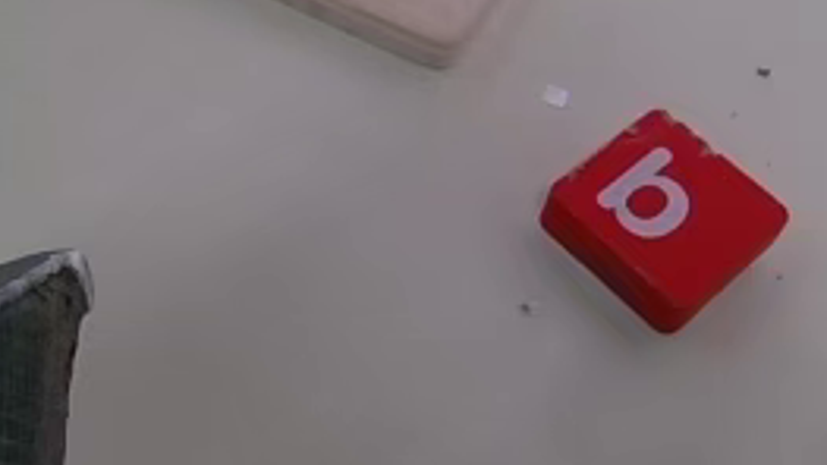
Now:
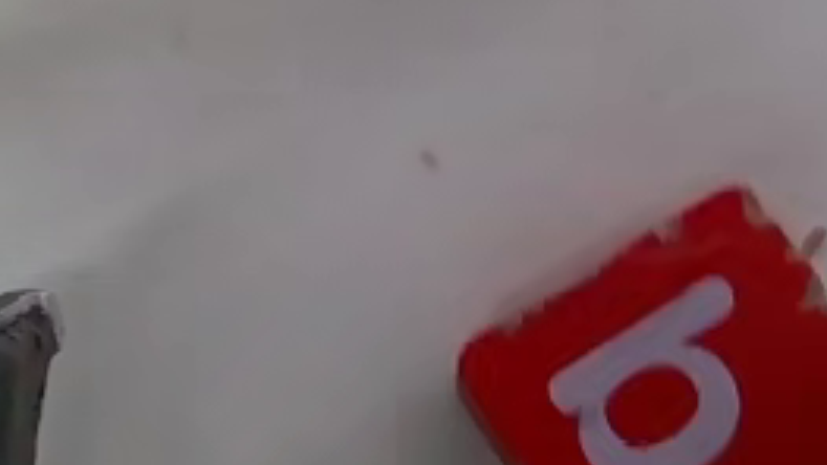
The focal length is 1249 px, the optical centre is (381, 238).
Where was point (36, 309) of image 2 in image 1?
on the gripper
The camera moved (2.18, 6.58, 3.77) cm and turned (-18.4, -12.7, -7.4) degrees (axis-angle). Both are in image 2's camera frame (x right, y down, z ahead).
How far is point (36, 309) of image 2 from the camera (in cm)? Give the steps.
Same point in image 1: it moves with the camera, so can't triangulate
Depth by eye ~ 9.6 cm
